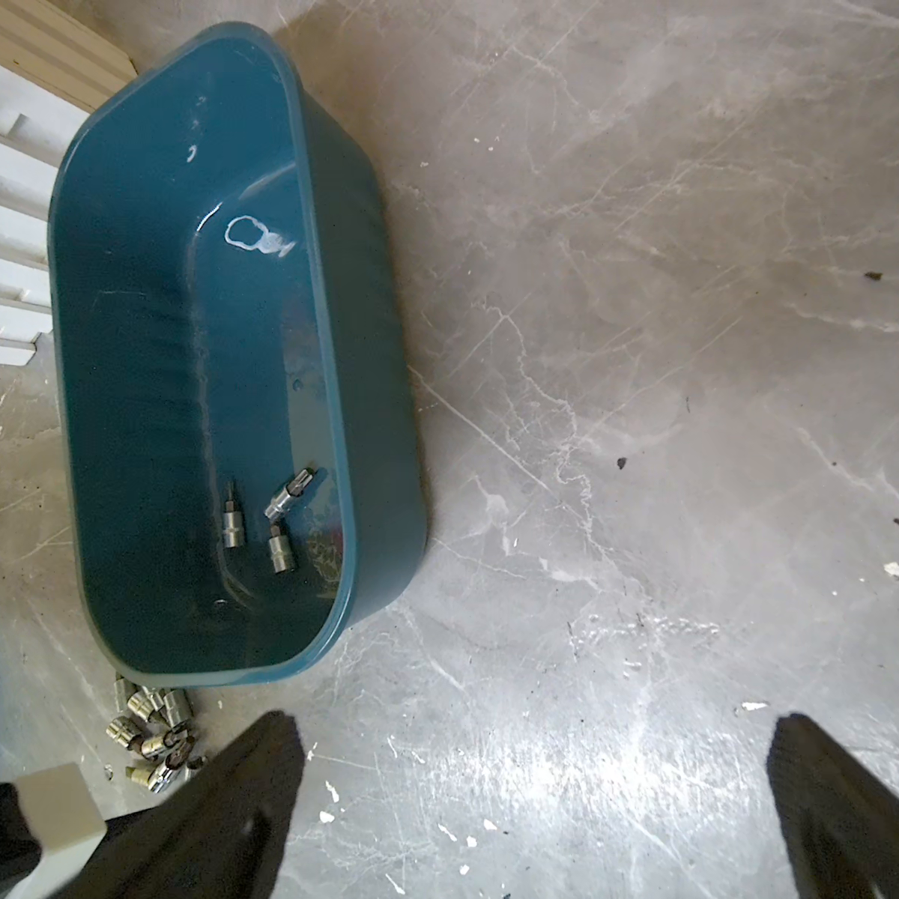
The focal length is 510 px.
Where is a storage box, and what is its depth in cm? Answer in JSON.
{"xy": [383, 389], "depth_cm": 21.6}
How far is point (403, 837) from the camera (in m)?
0.247
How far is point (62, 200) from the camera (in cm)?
24.6
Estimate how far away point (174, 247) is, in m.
0.292
